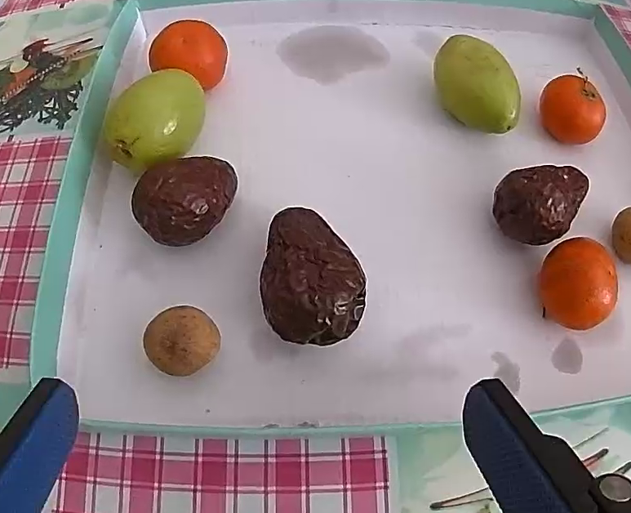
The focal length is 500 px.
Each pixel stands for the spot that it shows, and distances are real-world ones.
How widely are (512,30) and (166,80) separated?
214mm

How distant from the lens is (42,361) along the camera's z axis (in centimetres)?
15.3

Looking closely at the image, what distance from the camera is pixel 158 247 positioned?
7.92 inches

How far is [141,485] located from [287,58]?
8.55 inches

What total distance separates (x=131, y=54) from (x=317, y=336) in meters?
0.189

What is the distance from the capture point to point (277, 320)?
0.550 ft

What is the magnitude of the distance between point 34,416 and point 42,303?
87 mm

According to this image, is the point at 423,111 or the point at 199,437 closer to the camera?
the point at 199,437

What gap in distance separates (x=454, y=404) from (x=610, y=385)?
72mm

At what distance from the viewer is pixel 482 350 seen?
18.6 cm

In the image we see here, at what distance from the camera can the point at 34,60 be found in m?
0.264

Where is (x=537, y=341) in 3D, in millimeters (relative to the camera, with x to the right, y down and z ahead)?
(91, 35, 188)

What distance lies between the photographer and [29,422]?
83 mm

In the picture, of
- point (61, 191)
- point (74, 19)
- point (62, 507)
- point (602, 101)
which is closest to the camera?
point (62, 507)

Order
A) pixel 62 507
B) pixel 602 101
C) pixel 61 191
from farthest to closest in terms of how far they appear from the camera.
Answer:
pixel 602 101, pixel 61 191, pixel 62 507

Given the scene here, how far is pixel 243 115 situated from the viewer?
0.235m

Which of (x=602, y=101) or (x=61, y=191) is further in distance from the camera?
(x=602, y=101)

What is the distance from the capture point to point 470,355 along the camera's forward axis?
185mm

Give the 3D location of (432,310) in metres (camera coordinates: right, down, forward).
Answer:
(0.046, 0.021, 0.193)

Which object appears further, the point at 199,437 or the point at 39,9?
the point at 39,9

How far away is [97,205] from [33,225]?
3.6 centimetres

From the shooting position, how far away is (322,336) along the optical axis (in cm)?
16.5

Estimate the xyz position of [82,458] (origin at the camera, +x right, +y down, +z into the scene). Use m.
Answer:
(-0.085, 0.076, 0.162)
